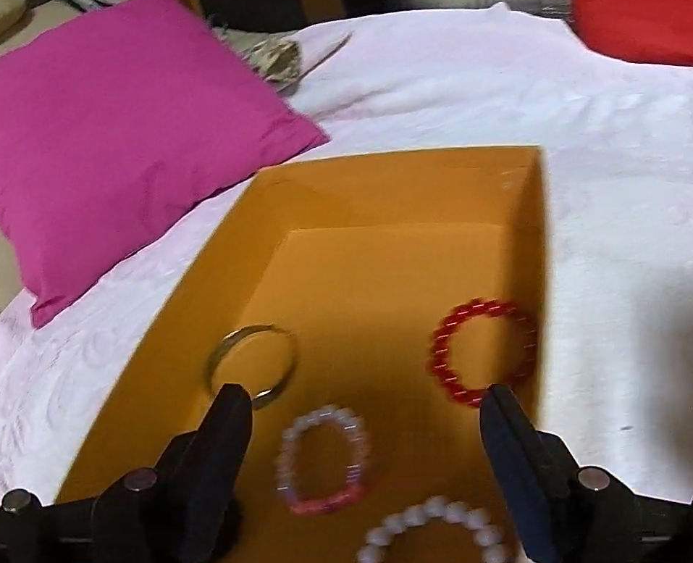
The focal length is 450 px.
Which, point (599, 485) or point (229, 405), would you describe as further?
point (229, 405)

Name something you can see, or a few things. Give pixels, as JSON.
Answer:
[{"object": "thin metal bangle", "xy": [253, 364]}, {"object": "pale pink beaded bracelet", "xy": [324, 460]}, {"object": "red beaded bracelet", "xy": [484, 351]}]

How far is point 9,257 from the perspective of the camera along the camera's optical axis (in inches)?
16.65

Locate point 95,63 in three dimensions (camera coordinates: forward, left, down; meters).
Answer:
(0.416, 0.297, -0.254)

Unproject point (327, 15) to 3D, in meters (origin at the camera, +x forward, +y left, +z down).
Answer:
(0.808, 0.043, -0.552)

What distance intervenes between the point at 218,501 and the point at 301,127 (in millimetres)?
478

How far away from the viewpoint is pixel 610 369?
196 millimetres

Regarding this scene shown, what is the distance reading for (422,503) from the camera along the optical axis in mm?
175

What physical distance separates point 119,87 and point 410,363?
1.412 feet

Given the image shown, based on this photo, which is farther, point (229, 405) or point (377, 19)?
point (377, 19)

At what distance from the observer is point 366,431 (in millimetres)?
209

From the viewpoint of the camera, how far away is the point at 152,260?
41.0 centimetres

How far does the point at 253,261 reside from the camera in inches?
12.25

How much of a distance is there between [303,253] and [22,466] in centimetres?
29.2

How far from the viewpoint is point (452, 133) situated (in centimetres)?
43.8

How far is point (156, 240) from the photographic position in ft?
1.429

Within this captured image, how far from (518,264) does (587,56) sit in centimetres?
42.4

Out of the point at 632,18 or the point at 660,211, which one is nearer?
the point at 660,211
